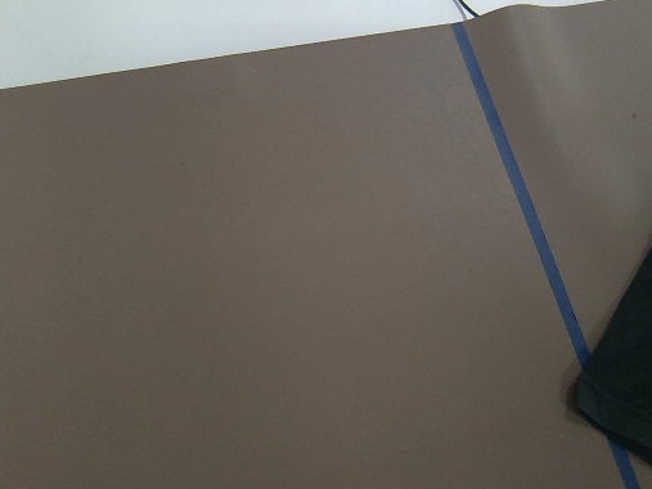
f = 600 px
**Compute the depth of the spot at (278, 301) in camera coordinates.**
about 410 mm

**Nearer to camera: the spot at (594, 192), or the spot at (118, 331)?**
the spot at (118, 331)

**The spot at (629, 390) is how far from the camera?**
about 411 mm

**Give the depth of the spot at (378, 407) relative to the camera.**
about 392 mm

**Next, the distance between the spot at (160, 117) and the spot at (378, 407).**
about 263 mm

**How far is the spot at (594, 192) away from the spot at (629, 390)?**
about 151 mm

